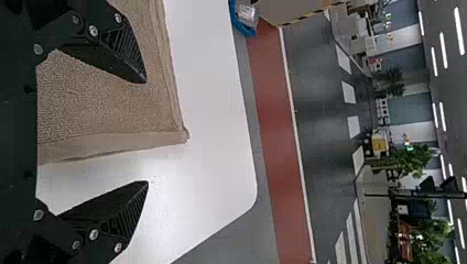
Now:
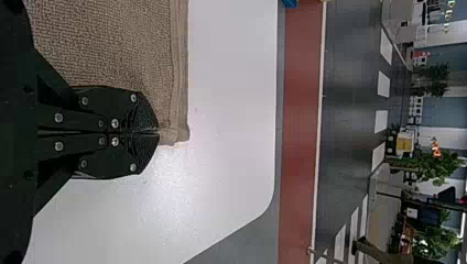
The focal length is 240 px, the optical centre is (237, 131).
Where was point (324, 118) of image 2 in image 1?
[300, 131]
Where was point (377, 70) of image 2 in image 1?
[340, 81]
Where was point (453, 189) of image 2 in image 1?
[431, 178]
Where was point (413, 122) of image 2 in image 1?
[383, 123]
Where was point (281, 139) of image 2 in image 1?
[263, 157]
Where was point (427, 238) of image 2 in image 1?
[422, 231]
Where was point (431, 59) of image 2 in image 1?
[384, 65]
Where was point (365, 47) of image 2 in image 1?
[324, 62]
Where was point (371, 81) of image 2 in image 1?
[337, 92]
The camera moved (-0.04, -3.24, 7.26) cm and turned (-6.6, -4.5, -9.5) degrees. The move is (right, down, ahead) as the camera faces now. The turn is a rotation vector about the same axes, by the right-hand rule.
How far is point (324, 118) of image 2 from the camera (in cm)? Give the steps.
Match in image 1: (300, 131)
Lens distortion: small
With the camera's turn undone = (300, 131) rotated by (6.6, 4.5, 9.5) degrees = (322, 115)
Disparity in y = 115 - 118 = -3 px, too small to triangulate
Depth ≈ 290.9 cm
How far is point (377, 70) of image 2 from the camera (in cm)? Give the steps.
Match in image 1: (340, 81)
Lens distortion: small
With the camera's turn undone = (340, 81) rotated by (6.6, 4.5, 9.5) degrees = (376, 70)
Disparity in x = 376 - 377 = -1 px, too small to triangulate
Depth ≈ 546.8 cm
